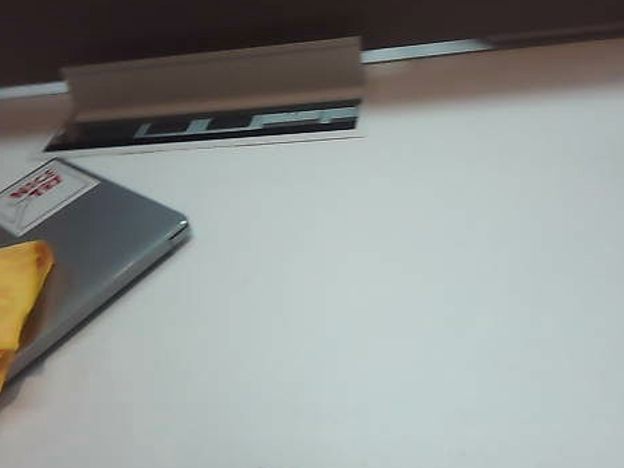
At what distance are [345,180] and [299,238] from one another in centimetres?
8.3

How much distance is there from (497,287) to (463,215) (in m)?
0.086

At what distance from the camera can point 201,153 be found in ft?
2.160

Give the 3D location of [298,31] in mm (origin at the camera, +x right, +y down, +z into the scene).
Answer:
(-15, -227, 699)

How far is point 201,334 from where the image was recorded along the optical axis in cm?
46.3

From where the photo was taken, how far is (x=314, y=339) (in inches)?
17.15

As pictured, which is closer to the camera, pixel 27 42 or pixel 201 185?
pixel 201 185

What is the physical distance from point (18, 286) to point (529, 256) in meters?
0.392

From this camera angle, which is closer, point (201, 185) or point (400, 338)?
point (400, 338)

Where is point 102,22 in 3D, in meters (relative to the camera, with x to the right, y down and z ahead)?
(-0.242, -0.245, 0.732)

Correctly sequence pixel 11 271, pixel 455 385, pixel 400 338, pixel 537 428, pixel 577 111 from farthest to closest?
pixel 577 111
pixel 11 271
pixel 400 338
pixel 455 385
pixel 537 428

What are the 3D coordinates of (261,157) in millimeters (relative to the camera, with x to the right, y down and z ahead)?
(-52, -78, 628)

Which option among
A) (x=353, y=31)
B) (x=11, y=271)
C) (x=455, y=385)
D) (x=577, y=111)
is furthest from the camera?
(x=353, y=31)

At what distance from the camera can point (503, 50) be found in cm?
69.1

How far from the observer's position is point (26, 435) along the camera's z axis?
428mm

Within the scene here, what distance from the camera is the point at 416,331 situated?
422 millimetres

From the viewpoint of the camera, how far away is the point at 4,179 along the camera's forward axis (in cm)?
70.2

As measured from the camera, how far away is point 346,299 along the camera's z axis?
458 millimetres

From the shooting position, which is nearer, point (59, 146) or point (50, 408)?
point (50, 408)

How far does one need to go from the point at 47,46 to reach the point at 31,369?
1.498 feet

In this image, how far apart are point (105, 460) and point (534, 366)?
0.931 ft

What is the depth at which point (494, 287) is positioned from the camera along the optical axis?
437 mm

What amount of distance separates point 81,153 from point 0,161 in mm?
105
